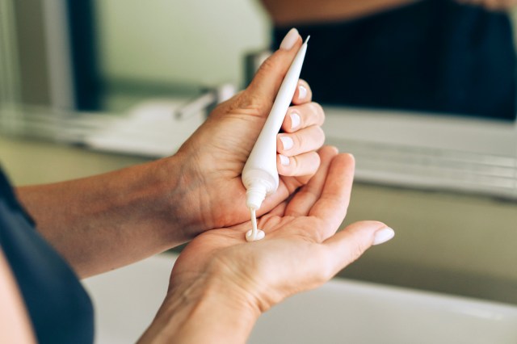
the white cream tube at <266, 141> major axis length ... 13.5 cm
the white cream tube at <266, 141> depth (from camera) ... 62.4 cm
